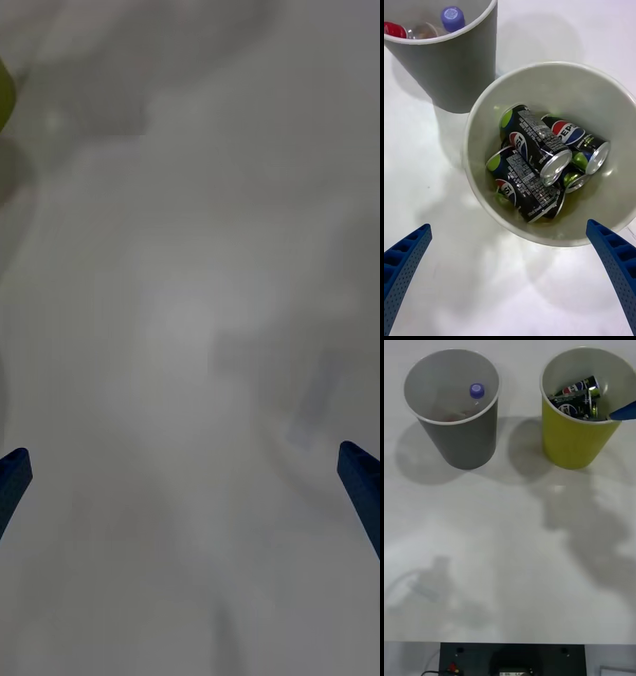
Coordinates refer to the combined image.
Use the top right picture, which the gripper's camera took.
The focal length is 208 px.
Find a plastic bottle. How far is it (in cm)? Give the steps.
Pixel: (452, 18)
Opposite edges: (442, 22), (463, 14)
Size in the image = √((463 − 442)² + (22 − 14)²) = 22 px
True size ≈ 4.1 cm
Depth = focal length × true size ÷ size in the image = 208 × 4.1 ÷ 22 = 38.8 cm
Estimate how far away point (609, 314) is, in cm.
38.8
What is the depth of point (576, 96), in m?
0.28
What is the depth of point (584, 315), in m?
0.39
